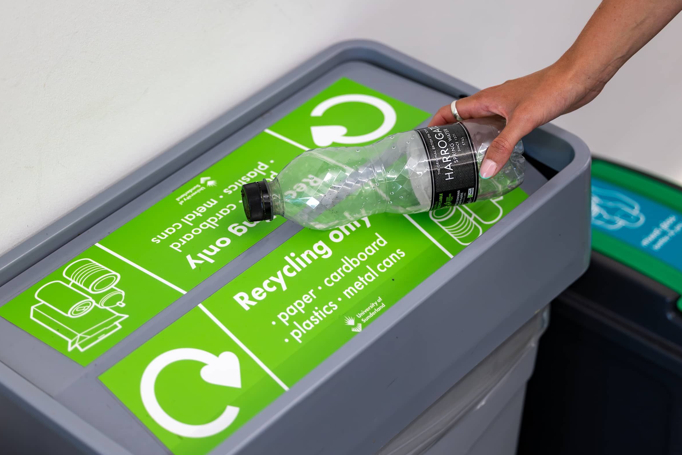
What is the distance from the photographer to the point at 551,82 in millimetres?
811

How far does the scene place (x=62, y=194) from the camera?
796 mm

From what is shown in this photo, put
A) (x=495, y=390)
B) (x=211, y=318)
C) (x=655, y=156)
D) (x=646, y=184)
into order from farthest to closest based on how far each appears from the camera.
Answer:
1. (x=655, y=156)
2. (x=646, y=184)
3. (x=495, y=390)
4. (x=211, y=318)

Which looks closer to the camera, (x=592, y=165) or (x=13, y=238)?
(x=13, y=238)

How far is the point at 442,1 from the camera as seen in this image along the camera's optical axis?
3.66 feet

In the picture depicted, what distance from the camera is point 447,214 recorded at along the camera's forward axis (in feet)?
2.61

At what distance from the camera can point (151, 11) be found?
2.58 feet

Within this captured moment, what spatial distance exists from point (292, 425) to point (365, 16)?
0.62 m

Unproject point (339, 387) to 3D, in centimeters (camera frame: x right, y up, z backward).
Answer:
(0, -13, -63)

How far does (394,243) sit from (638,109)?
1114 mm

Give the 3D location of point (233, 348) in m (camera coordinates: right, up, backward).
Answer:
(-0.09, -0.10, -0.66)

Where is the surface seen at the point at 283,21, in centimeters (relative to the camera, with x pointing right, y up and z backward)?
(-7, 25, -93)

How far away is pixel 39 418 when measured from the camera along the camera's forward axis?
62 cm

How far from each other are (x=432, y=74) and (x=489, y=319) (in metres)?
0.34

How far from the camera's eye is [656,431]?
1.06 m

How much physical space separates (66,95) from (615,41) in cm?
57

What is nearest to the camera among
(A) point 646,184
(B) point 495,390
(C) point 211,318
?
(C) point 211,318

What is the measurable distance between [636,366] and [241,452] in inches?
26.8

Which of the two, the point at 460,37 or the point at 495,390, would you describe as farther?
the point at 460,37

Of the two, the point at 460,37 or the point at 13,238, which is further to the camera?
the point at 460,37

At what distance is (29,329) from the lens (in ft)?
2.28

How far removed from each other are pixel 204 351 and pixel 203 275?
9 cm

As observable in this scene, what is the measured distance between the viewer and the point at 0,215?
751 mm
